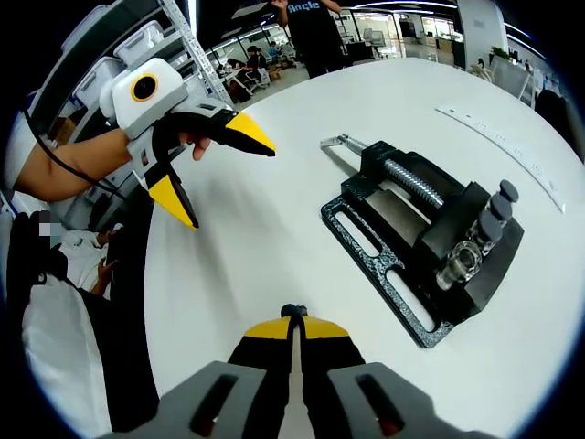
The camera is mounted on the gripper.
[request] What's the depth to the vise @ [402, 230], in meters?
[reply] 0.122 meters
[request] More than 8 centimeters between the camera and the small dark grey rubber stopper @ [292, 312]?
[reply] yes
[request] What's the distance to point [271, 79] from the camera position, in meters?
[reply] 3.620 meters
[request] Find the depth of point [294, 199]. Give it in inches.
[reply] 8.1 inches
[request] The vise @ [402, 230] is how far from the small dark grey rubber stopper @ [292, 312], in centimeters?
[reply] 9.7 centimeters
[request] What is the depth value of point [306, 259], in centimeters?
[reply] 16.3 centimeters
